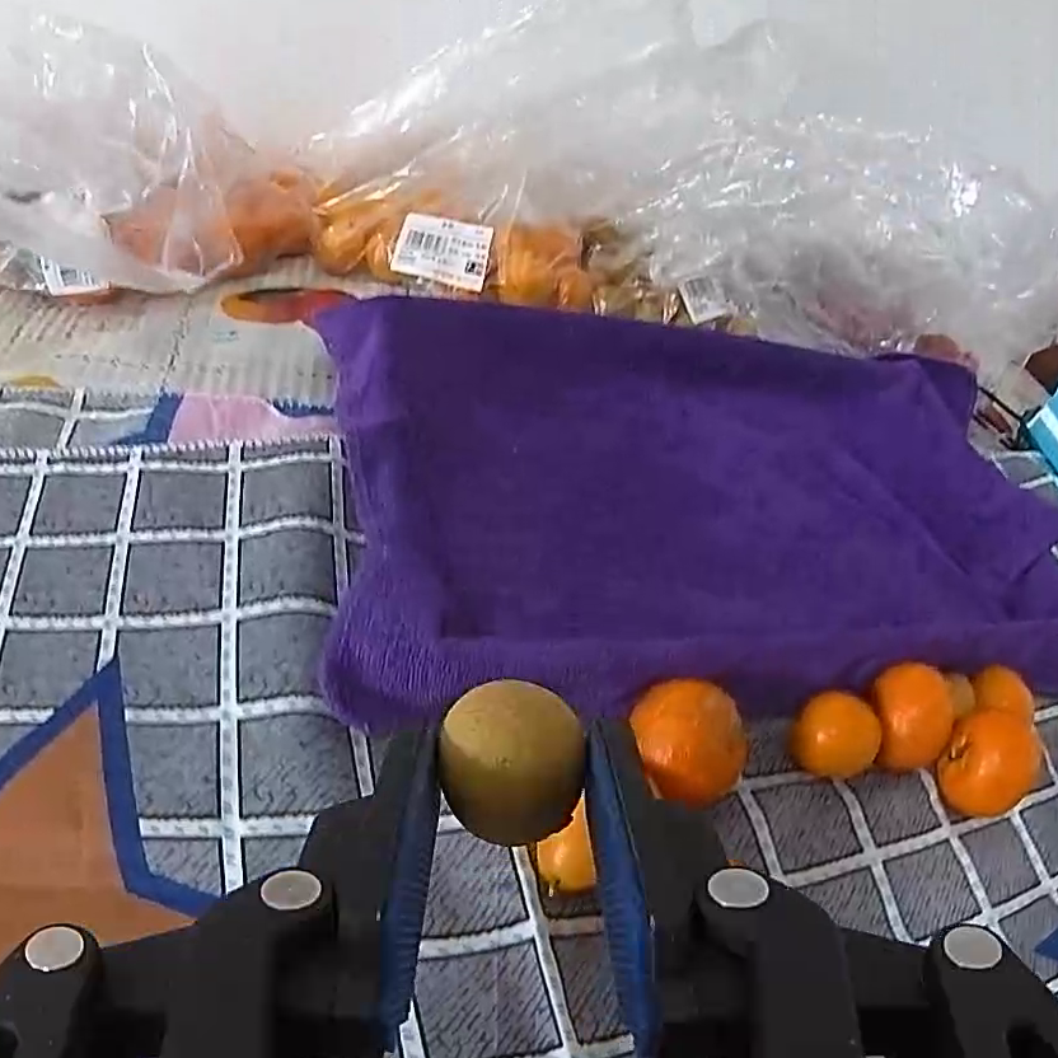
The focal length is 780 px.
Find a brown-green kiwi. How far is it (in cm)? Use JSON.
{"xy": [511, 761], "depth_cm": 10.5}
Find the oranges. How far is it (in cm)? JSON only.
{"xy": [912, 716], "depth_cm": 24.9}
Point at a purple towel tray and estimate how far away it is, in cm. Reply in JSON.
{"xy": [689, 487], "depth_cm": 35.0}
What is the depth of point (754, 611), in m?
0.303
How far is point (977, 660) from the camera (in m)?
0.280
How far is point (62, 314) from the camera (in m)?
0.353
